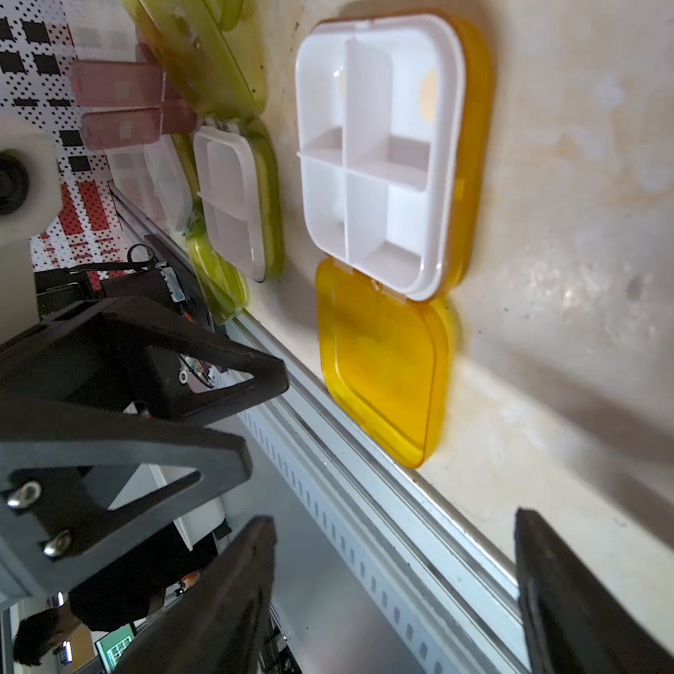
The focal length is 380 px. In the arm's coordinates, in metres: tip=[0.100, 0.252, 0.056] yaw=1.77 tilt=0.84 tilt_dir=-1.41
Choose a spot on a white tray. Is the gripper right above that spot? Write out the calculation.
White tray: pixel (381, 73)
Spot straight below the gripper: (504, 450)
Offset right in the picture ≈ -0.047 m
Offset up in the picture ≈ 0.102 m
Picture right, in the arm's axes = (cos(yaw), sin(yaw)) = (cos(1.77), sin(1.77)) = (-0.198, 0.980)
Picture up, in the arm's axes = (-sin(yaw), cos(yaw)) = (-0.980, -0.198)
Move = offset right × picture right + offset up × picture up = -0.047 × (-0.198, 0.980) + 0.102 × (-0.980, -0.198) = (-0.091, -0.066) m
New position = tip + move = (0.100, 0.252) + (-0.091, -0.066) = (0.009, 0.186) m
Length of the move = √((-0.091)² + (-0.066)²) = 0.112 m
Lined up (within 0.02 m)? 0.112 ≥ 0.02, so no
